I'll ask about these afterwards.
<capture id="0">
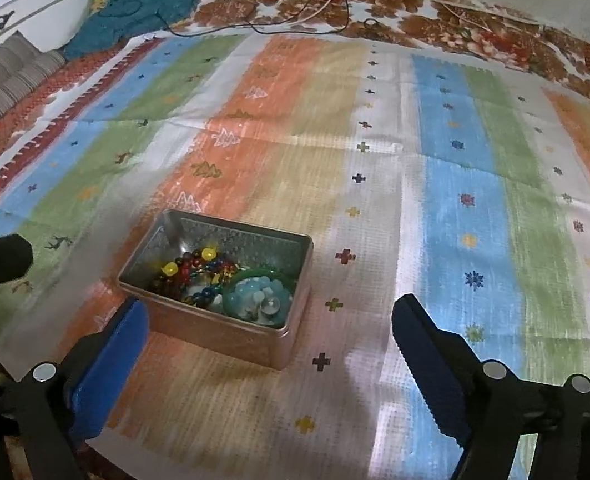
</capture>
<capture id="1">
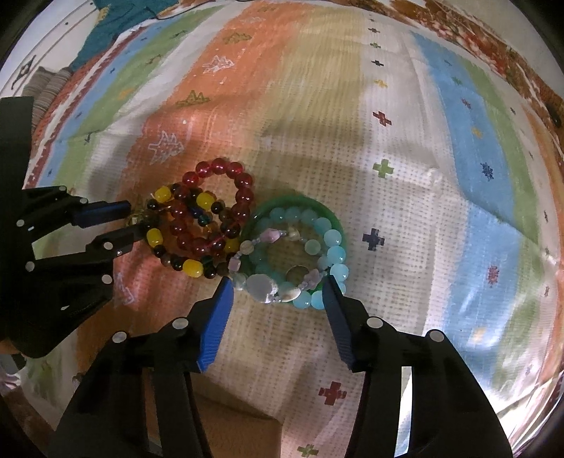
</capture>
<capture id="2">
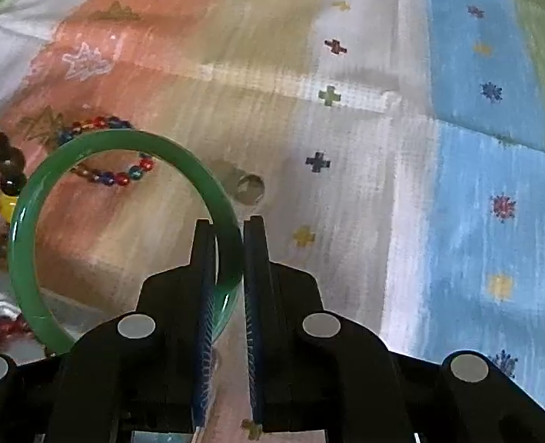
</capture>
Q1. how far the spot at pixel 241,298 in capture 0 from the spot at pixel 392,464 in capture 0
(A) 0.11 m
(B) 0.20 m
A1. B

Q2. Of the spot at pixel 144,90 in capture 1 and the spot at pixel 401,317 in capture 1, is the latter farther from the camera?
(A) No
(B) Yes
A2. A

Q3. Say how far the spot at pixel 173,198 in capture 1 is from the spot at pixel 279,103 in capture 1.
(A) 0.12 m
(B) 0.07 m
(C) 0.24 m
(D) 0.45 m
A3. A

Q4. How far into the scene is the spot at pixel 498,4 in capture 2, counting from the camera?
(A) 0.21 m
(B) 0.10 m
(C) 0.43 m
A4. C

